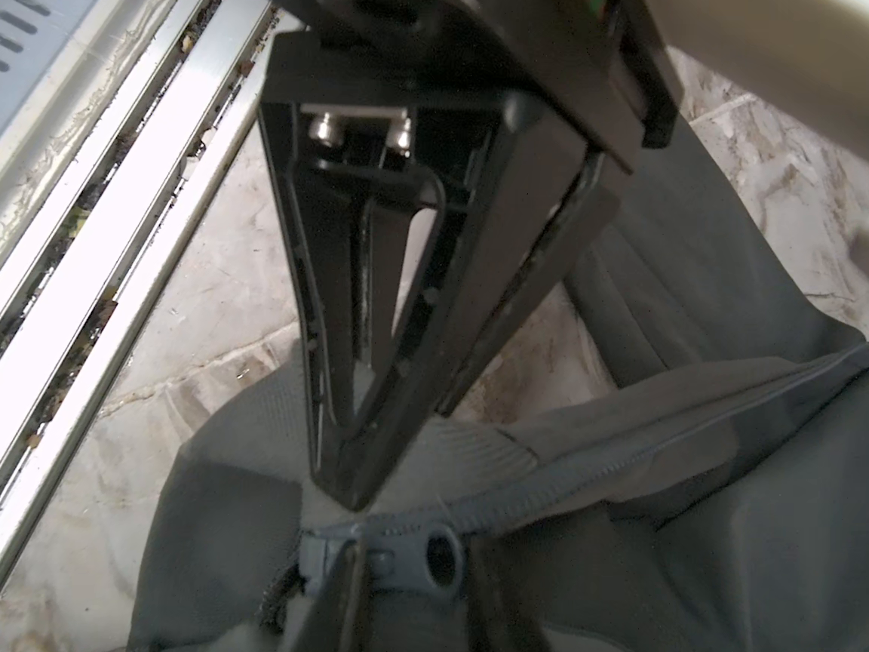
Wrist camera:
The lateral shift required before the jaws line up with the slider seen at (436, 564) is 0.4 cm to the right.
